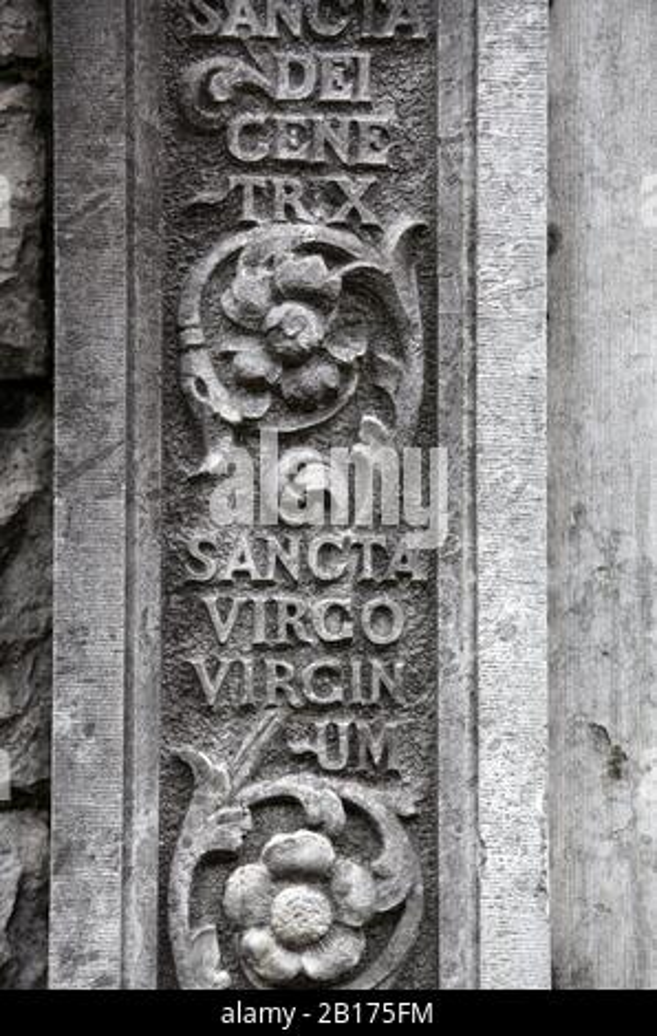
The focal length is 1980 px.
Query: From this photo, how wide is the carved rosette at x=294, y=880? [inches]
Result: 7.1 in
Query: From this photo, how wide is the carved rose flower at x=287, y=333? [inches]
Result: 4.2 in
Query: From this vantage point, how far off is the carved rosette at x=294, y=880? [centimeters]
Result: 137.4 cm
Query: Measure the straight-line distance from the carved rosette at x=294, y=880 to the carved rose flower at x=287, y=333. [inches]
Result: 15.0 in
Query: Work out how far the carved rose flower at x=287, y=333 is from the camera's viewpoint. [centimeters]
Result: 137.3 cm
